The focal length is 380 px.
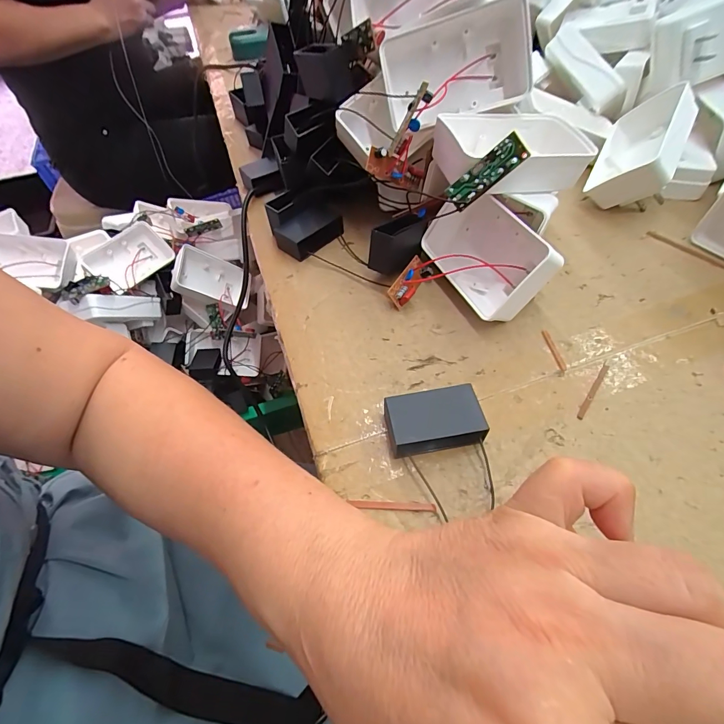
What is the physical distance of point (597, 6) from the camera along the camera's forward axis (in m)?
0.407

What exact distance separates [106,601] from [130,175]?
0.828 meters

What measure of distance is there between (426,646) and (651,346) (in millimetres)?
228

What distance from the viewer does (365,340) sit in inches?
9.95

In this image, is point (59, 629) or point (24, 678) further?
point (59, 629)

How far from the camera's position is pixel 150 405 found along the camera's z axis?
0.642 ft

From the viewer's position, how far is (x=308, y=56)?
280mm

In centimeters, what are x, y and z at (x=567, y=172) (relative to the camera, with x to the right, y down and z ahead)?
(13.0, -12.0, 24.2)

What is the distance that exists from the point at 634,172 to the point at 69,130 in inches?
37.77

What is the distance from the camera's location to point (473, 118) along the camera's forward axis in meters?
0.253

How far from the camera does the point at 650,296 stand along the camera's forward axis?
0.261 metres

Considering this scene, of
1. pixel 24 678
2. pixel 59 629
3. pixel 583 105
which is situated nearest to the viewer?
pixel 24 678

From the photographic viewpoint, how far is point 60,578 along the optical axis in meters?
0.256

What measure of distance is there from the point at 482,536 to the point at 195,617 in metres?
0.313

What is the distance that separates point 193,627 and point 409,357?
0.963ft

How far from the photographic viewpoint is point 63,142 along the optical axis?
30.02 inches

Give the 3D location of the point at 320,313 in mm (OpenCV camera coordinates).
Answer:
(-30, -34, 271)

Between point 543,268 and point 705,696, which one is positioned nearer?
point 705,696

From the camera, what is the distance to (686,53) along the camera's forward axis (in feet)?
1.001

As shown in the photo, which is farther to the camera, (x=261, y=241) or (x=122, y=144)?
(x=122, y=144)

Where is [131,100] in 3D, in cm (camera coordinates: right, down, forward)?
(-44.7, -50.8, 74.6)

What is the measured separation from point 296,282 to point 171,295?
0.909ft

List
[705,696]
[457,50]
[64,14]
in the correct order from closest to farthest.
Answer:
[705,696]
[457,50]
[64,14]
